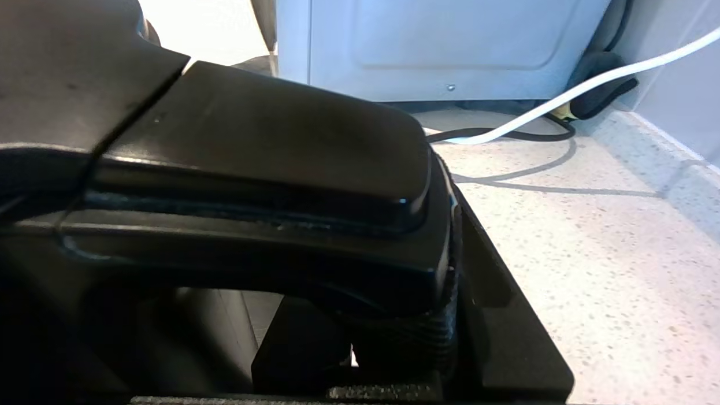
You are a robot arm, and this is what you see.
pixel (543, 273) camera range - 28 cm
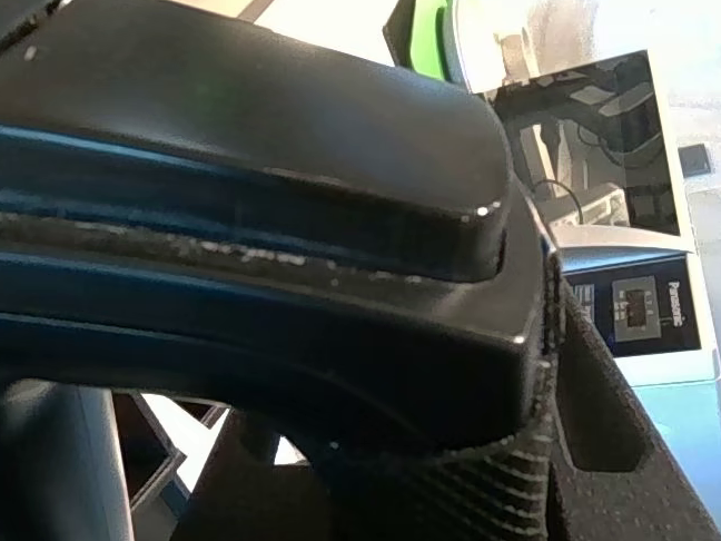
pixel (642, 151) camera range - 66 cm
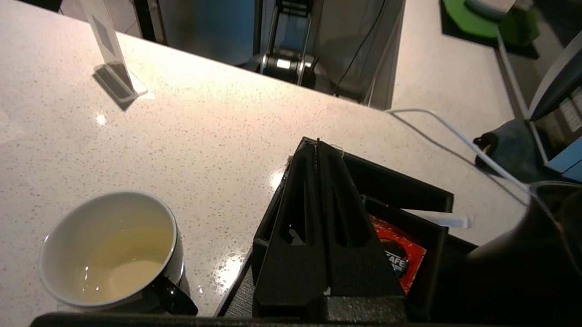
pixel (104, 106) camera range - 41 cm
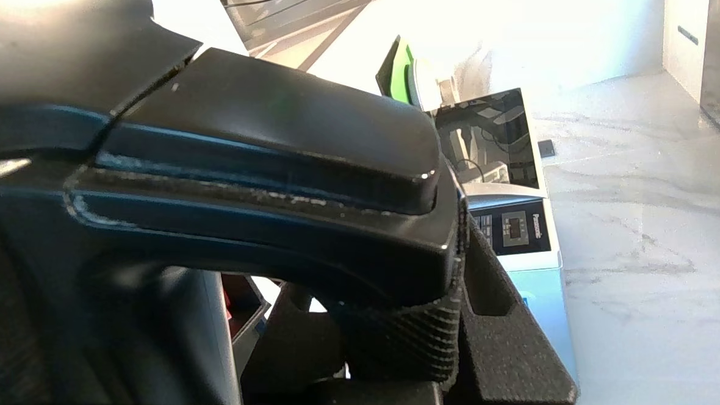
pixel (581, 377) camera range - 65 cm
